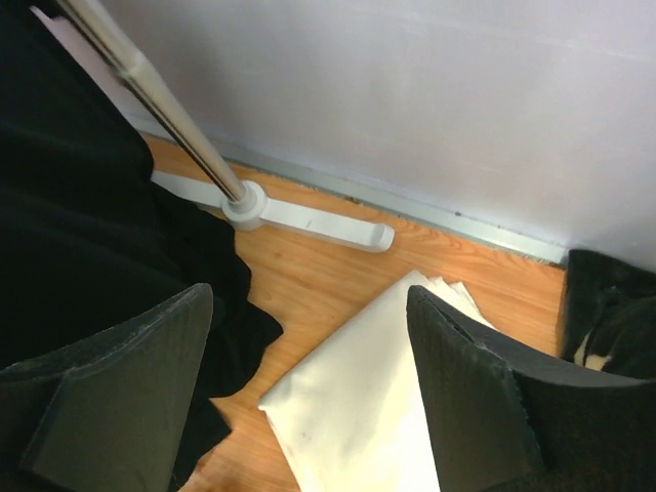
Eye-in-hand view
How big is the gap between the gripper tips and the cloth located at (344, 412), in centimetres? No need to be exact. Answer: Approximately 28 centimetres
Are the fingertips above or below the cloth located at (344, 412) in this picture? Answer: Above
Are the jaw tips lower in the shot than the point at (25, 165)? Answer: Yes
